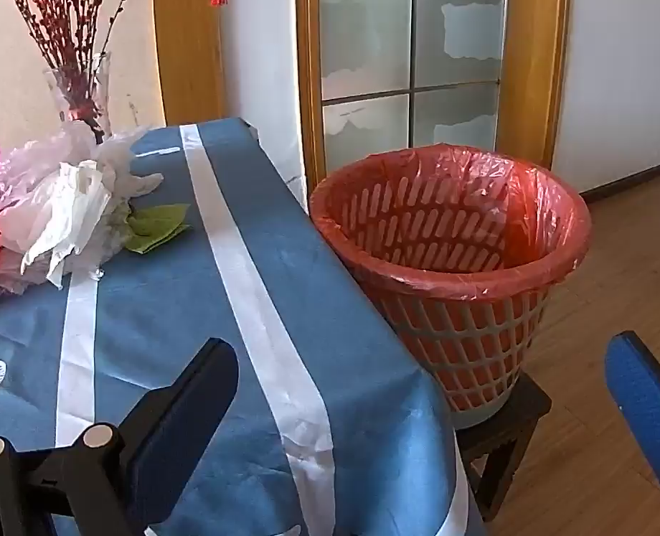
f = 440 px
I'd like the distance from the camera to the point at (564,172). ~66.0in
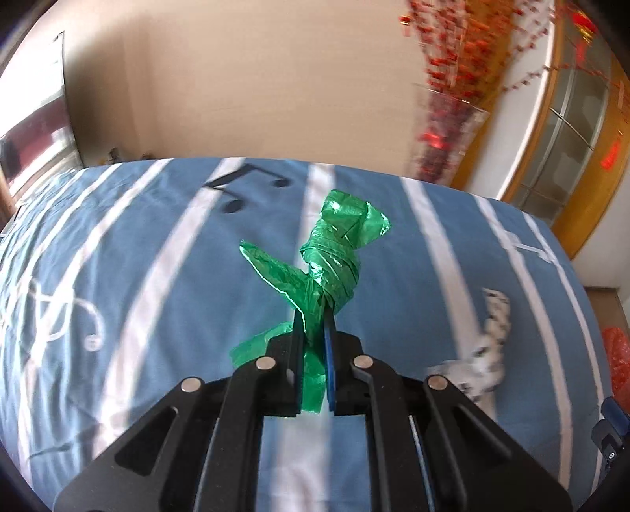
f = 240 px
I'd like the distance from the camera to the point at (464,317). ~6.9in
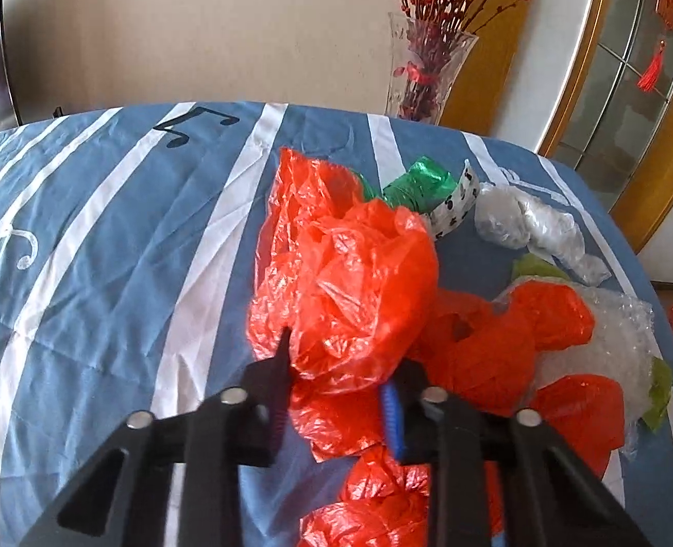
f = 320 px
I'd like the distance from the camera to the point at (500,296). ~7.3in
